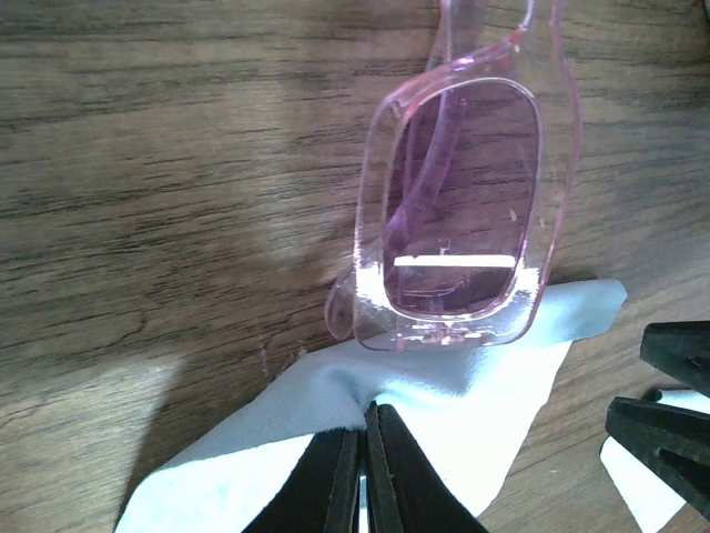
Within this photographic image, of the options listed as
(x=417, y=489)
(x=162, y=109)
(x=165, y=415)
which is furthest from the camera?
(x=165, y=415)

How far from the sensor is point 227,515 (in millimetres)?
119

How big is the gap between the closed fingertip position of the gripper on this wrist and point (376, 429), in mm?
18

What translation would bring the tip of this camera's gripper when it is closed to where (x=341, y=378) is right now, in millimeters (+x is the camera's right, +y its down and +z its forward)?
(-5, -7, 15)

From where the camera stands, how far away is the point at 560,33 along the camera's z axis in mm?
114

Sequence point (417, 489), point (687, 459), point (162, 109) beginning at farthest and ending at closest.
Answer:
point (687, 459), point (162, 109), point (417, 489)

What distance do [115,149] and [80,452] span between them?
0.227 ft

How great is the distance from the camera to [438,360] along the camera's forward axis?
125 mm

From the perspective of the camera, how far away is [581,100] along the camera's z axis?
0.411ft

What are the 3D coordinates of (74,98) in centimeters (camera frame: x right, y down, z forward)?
(-5.0, -3.0, 7.6)

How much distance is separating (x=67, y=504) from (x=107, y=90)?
3.70 inches

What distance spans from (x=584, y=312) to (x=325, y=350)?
0.307 feet

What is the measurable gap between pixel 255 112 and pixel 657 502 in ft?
1.047

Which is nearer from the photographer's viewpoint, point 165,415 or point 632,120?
point 165,415

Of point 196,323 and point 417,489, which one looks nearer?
point 417,489

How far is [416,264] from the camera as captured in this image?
11.1cm

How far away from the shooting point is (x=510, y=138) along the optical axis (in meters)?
0.119

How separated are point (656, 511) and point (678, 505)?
0.087 ft

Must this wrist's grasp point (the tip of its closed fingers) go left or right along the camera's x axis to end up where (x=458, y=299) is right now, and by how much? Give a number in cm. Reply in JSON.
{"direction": "right", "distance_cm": 2.5}

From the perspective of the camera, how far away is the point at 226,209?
0.307 ft

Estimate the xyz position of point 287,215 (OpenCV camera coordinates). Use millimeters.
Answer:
(-16, -12, 100)

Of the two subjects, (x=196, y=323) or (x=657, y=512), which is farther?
(x=657, y=512)

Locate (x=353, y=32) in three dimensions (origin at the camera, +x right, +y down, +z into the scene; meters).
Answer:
(-0.001, -0.050, 0.092)

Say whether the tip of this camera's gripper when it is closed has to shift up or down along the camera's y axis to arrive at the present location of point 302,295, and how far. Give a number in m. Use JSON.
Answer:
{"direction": "up", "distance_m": 0.028}

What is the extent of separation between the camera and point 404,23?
0.313ft

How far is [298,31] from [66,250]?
0.063 meters

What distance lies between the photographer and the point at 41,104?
0.074 m
